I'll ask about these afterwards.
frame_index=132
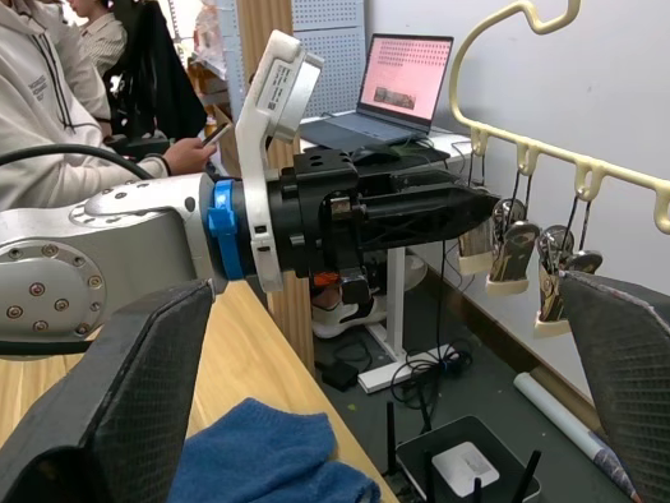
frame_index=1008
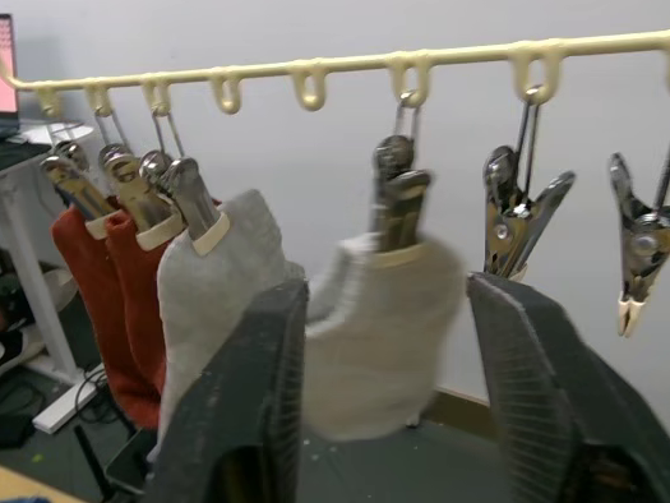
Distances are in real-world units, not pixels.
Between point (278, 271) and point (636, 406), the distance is 22 cm.
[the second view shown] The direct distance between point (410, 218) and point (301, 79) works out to 6 cm.
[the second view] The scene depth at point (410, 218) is 18 cm.
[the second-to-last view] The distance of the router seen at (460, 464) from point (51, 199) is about 92 cm.
